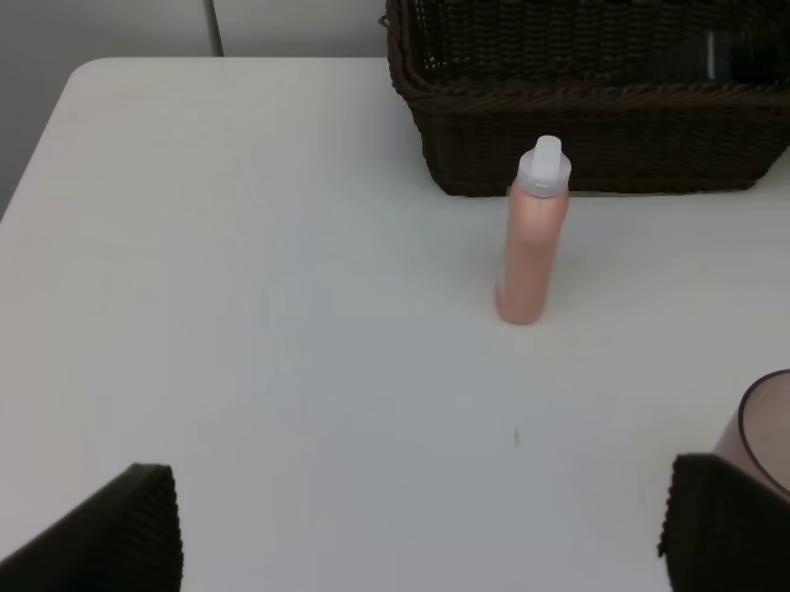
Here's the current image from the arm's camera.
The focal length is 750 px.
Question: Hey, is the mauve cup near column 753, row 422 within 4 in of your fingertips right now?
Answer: no

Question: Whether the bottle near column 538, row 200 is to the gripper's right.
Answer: yes

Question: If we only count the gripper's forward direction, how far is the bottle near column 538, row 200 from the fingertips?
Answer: I'd say 28.2 cm.

